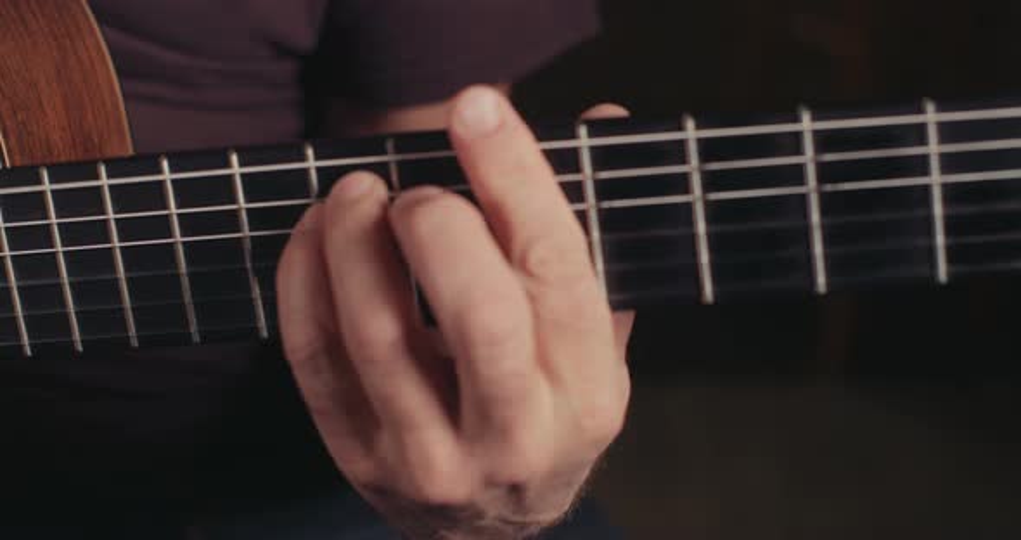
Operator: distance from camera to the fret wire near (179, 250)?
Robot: 497mm.
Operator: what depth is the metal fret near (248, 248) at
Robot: 493mm.
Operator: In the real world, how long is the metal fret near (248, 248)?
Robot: 55mm.
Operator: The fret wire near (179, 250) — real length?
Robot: 56mm.
